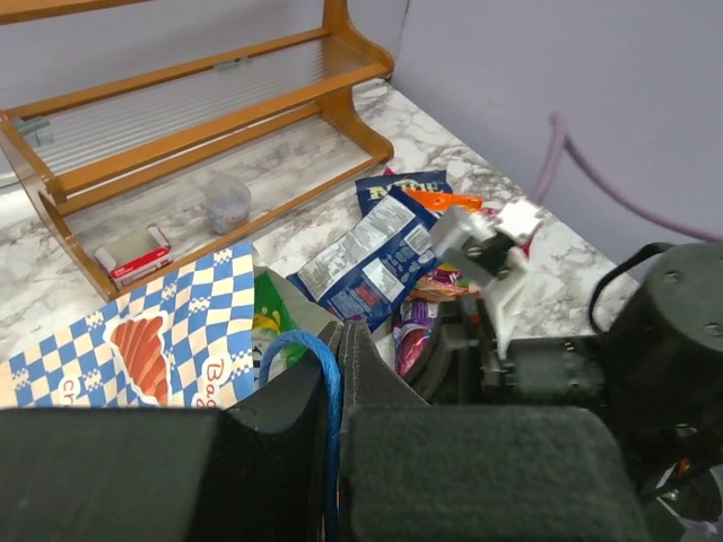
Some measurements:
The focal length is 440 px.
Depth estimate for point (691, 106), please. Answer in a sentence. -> Along the camera's viewing axis, point (691, 106) is 59.7 centimeters out.
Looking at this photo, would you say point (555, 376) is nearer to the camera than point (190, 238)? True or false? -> true
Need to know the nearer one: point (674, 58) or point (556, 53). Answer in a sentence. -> Of point (674, 58) and point (556, 53), the shallower in depth is point (674, 58).
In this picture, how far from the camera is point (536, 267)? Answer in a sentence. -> From the viewpoint of this photo, point (536, 267) is 68.9 centimeters away.
